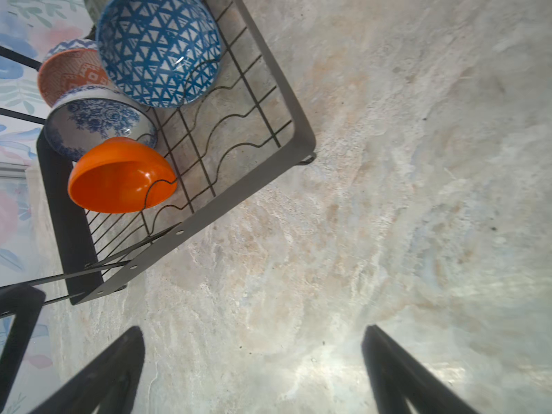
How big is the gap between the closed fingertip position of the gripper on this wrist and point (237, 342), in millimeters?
211

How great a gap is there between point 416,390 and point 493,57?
0.211 m

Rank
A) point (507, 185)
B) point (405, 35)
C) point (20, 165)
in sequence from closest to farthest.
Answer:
point (507, 185) < point (405, 35) < point (20, 165)

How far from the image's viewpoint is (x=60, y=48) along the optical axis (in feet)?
0.778

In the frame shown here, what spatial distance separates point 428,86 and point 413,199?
8.3 centimetres

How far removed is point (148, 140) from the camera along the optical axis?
0.305m

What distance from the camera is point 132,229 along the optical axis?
0.324 metres

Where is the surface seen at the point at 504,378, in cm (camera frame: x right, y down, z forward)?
(15.8, 11.2, 17.9)

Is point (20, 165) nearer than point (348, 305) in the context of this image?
No

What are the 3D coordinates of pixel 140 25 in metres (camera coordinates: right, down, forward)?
(-0.144, -0.180, 0.232)

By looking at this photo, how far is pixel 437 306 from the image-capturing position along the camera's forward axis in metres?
0.194

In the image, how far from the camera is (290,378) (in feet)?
0.810

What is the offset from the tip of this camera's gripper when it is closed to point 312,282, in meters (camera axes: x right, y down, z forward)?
(0.045, 0.020, 0.142)

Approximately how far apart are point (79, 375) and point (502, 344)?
24.8 centimetres

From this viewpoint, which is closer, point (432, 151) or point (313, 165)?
point (432, 151)

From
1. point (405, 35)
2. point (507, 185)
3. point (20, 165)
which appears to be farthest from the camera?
point (20, 165)

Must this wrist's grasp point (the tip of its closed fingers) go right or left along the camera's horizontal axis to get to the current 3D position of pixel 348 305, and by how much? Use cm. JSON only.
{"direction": "right", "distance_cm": 7.6}

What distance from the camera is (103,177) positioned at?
25.9 cm

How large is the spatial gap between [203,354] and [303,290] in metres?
0.170

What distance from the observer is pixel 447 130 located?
0.190 metres

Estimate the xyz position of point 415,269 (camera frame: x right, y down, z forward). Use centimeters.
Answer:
(11.1, 4.8, 19.9)

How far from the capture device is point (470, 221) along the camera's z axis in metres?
0.185

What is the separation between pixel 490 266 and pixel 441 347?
0.068 metres

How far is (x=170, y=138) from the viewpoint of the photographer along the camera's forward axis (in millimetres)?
289

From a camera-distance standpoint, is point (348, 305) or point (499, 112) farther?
point (348, 305)

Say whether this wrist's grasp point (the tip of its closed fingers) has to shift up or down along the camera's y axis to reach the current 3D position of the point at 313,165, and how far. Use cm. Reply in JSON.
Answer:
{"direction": "up", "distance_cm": 8.9}

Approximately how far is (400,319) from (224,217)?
19.9 cm
